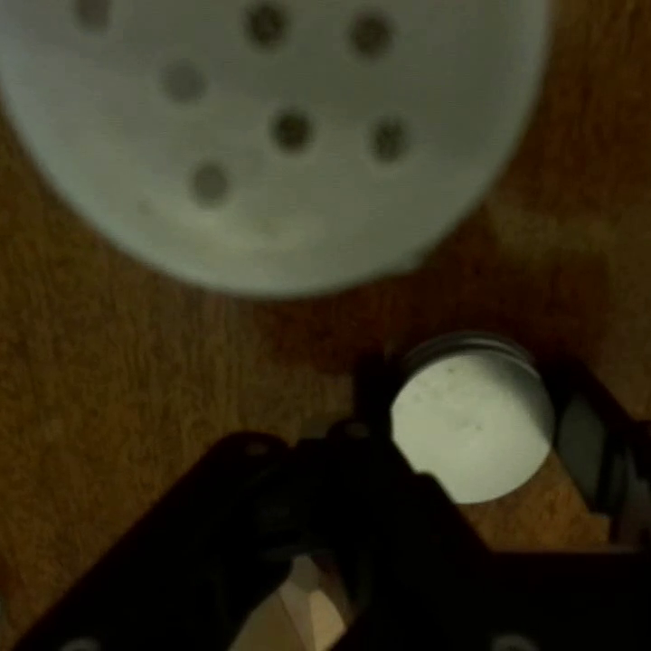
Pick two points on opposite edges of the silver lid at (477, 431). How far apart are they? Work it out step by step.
True size ~ 4.3 cm
Opposite edges: (433, 339), (507, 493)
Size in pixels = sqrt((507 - 433)**2 + (493 - 339)**2) = 171 px
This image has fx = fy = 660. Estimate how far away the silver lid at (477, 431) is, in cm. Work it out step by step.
Distance = focal length * true size / size in pixels = 660 * 4.3 / 171 = 16.6 cm
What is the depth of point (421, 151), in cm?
4.8
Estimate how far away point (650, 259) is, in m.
0.158
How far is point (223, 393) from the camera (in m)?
0.170
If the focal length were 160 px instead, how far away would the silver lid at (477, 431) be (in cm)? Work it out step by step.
Distance = focal length * true size / size in pixels = 160 * 4.3 / 171 = 4.0 cm
